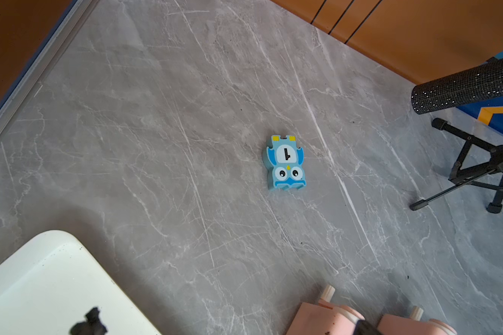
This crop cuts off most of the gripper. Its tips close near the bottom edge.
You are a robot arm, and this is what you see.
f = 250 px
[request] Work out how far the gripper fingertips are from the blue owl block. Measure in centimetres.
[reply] 27.4 cm.
